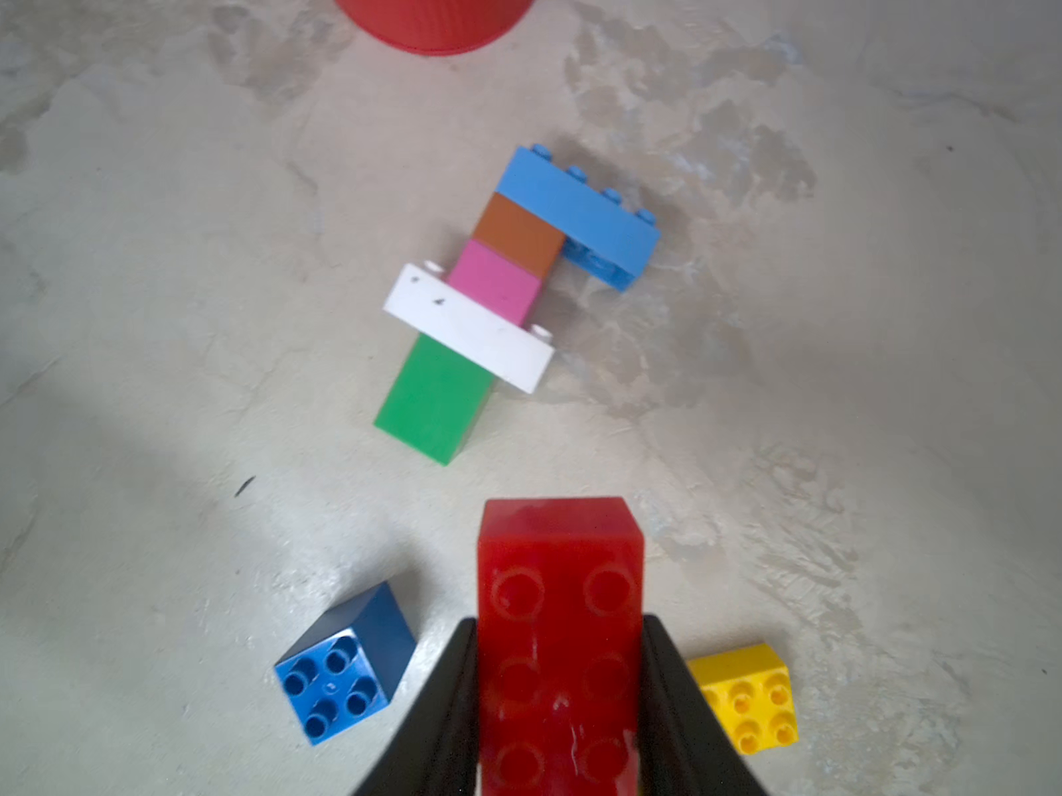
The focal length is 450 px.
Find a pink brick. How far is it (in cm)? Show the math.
Pixel: (486, 277)
Endpoints: (458, 260), (532, 304)
Span in the image = √((532 - 458)² + (304 - 260)²) = 86 px
Actual span ≈ 3.2 cm
Depth = focal length × actual span / span in the image = 450 × 3.2 / 86 = 16.7 cm
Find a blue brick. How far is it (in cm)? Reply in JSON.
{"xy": [340, 670], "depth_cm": 16.4}
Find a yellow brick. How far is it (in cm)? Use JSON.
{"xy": [743, 678], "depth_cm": 19.4}
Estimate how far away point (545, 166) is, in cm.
17.6
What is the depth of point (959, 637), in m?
0.221
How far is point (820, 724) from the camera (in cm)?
21.7
